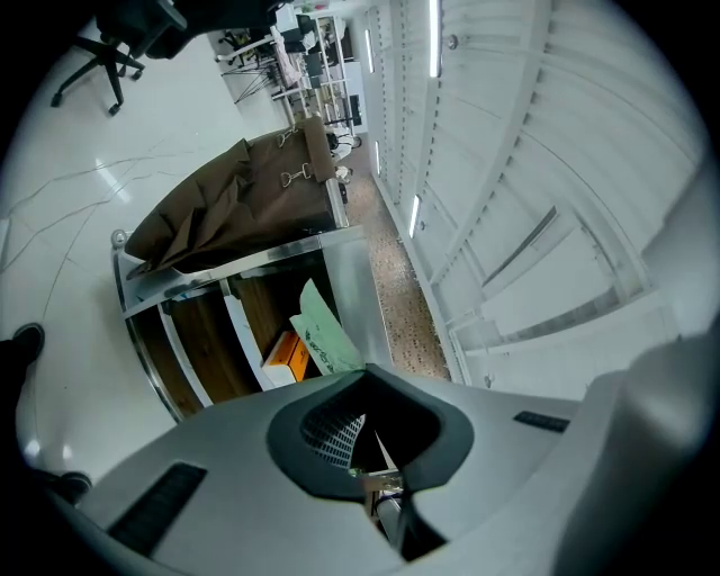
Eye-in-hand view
farther from lens, point column 295, row 338 or point column 380, row 152 = point column 380, row 152
point column 518, row 306 distance to camera (m) = 1.4
point column 470, row 235 camera distance (m) = 2.3
sensor-to-point column 448, row 335 distance (m) = 3.4
point column 470, row 235 ↔ point column 518, row 306 distance (m) = 1.4
